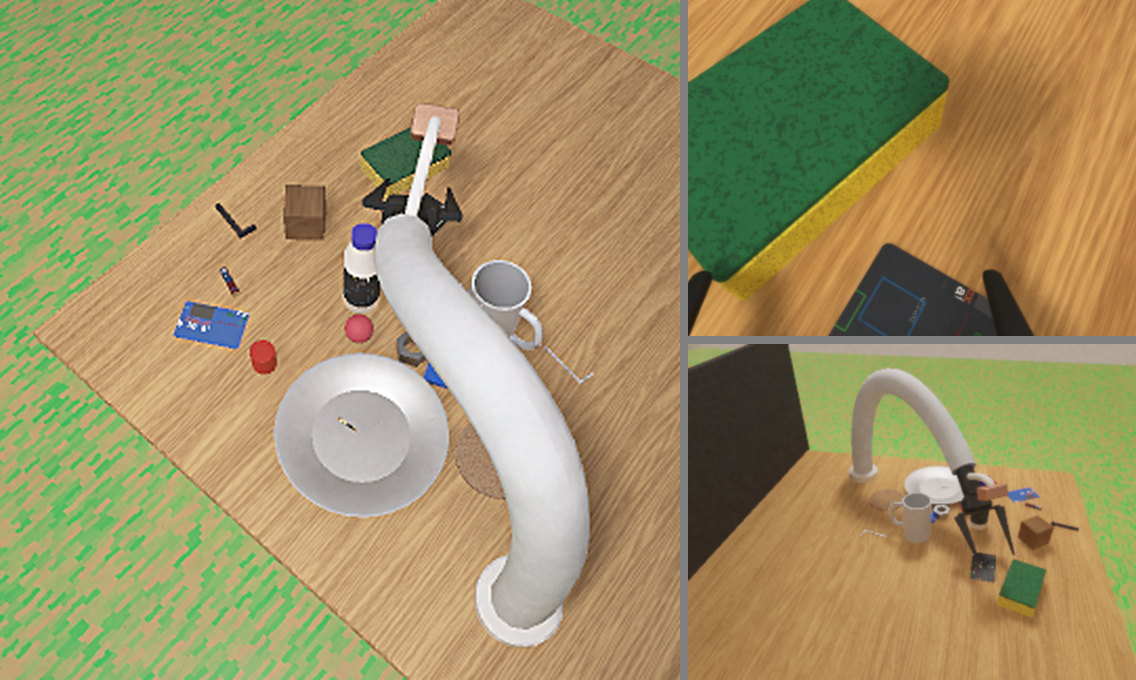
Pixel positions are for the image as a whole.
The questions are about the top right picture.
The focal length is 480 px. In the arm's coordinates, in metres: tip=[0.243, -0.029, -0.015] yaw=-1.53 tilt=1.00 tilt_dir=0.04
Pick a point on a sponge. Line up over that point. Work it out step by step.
Sponge: at (781, 137)
Going straight down, the gripper lands at: (854, 303)
Gap right in the picture ≈ -0.025 m
Gap up in the picture ≈ 0.051 m
Picture right, in the arm's axes = (cos(yaw), sin(yaw)) = (cos(-1.53), sin(-1.53)) = (0.041, -0.999)
Picture up, in the arm's axes = (-sin(yaw), cos(yaw)) = (0.999, 0.041)
Move = gap right · picture right + gap up · picture up = -0.025 · (0.041, -0.999) + 0.051 · (0.999, 0.041) = (0.050, 0.027) m
Goal = tip + move = (0.243, -0.029) + (0.050, 0.027) = (0.293, -0.002) m
Distance to move = √(0.050² + 0.027²) = 0.057 m
Already lined up (within 0.02 m)? 0.057 ≥ 0.02, so no
